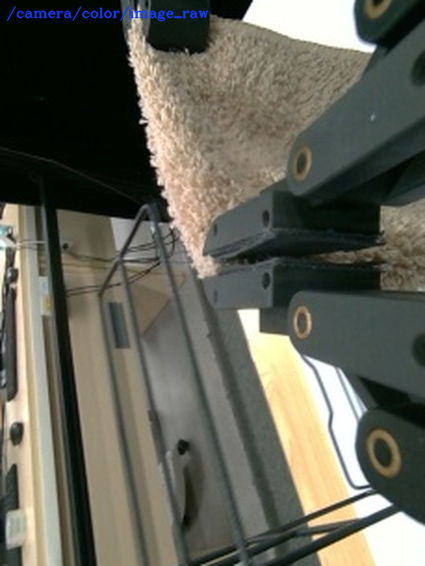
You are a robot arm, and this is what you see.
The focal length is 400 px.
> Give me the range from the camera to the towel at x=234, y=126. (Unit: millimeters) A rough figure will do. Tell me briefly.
156 millimeters.
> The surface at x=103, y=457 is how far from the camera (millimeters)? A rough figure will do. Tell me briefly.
Looks like 1309 millimeters.
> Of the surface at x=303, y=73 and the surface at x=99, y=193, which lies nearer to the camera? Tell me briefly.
The surface at x=303, y=73 is the nearer one.
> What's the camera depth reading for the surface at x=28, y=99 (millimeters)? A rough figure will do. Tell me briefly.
Maybe 1475 millimeters.
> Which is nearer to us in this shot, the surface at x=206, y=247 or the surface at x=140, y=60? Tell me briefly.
Should be the surface at x=206, y=247.
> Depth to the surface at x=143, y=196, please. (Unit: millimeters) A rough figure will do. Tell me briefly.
Estimated at 1618 millimeters.
